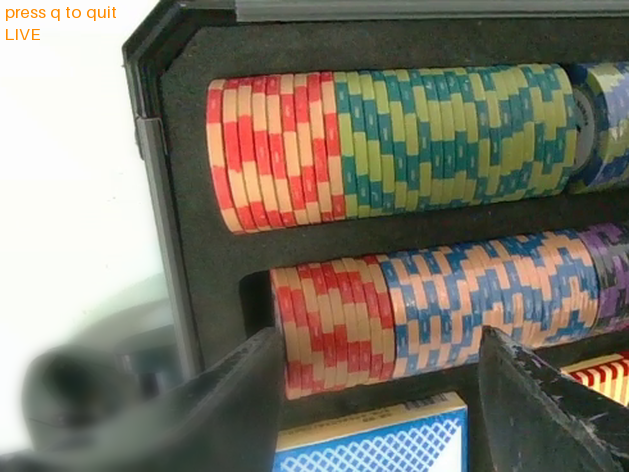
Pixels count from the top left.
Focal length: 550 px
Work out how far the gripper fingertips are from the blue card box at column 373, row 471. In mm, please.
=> 53 millimetres
